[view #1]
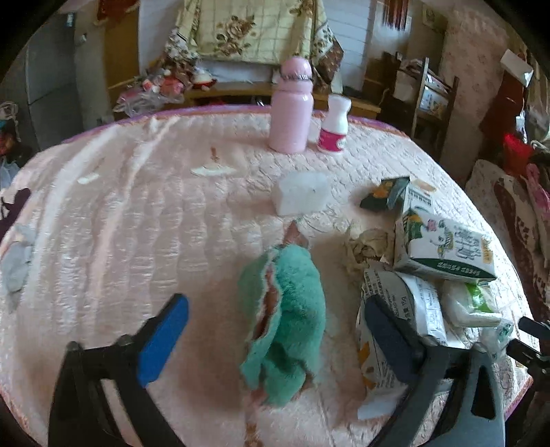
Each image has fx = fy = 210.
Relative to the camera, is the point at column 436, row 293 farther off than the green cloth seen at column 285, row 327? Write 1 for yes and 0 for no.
1

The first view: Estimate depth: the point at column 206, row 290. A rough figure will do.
roughly 166 millimetres

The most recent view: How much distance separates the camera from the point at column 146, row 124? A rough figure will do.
roughly 448 millimetres

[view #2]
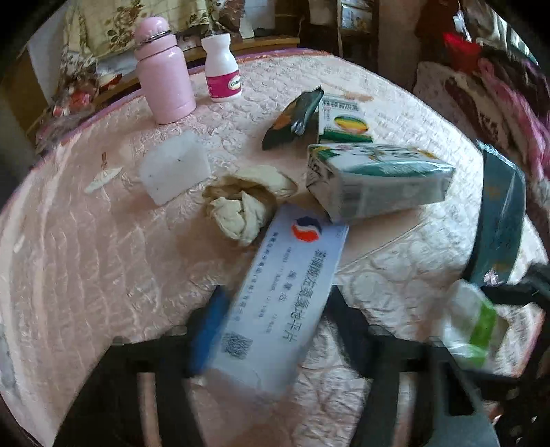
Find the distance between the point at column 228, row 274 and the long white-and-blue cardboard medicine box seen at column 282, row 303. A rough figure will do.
roughly 45 millimetres

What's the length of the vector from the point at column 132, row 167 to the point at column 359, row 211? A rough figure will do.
roughly 240 millimetres

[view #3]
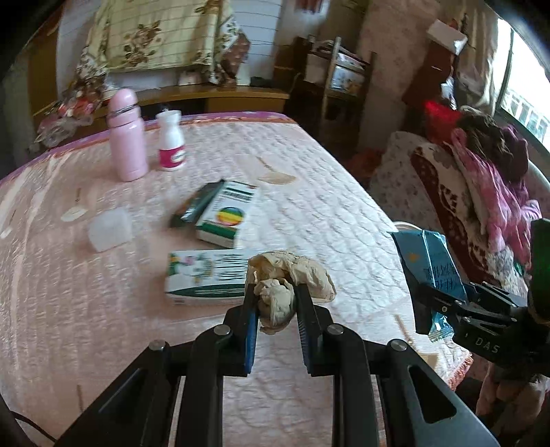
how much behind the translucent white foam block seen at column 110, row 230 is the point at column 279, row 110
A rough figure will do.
roughly 1078 millimetres

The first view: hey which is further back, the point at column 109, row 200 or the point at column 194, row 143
the point at column 194, row 143

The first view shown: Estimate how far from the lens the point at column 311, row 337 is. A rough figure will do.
roughly 116 millimetres

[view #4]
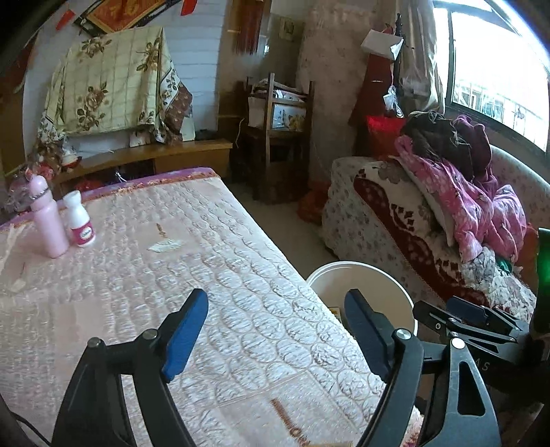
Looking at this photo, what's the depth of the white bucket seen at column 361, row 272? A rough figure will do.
roughly 471 millimetres

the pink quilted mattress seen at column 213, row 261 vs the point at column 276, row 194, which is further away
the point at column 276, row 194

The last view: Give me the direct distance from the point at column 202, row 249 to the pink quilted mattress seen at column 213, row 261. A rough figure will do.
roughly 40 millimetres

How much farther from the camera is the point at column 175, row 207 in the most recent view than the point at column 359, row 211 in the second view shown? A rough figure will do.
340 millimetres

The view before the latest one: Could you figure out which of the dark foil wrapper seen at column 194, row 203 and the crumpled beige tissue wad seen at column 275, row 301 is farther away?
the dark foil wrapper

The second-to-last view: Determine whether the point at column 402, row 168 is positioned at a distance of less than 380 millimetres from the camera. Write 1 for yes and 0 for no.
0

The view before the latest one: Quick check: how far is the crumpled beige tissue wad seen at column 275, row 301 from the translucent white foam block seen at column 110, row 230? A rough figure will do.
roughly 226 millimetres

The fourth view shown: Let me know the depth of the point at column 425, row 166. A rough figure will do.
roughly 547 millimetres

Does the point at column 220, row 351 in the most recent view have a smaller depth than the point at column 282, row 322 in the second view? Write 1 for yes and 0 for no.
0

